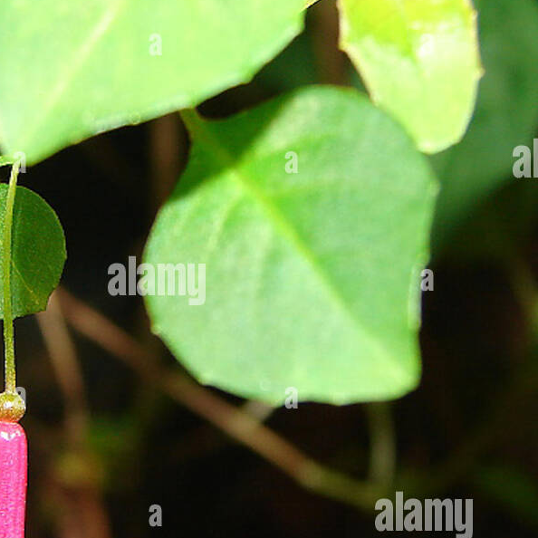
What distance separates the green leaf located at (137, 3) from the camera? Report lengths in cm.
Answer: 11.2 centimetres.
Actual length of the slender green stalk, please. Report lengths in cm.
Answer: Around 2.1 centimetres, longest side.
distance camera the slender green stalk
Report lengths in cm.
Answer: The depth is 13.3 centimetres.
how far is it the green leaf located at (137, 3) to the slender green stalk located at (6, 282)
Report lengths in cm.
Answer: ~3.2 centimetres
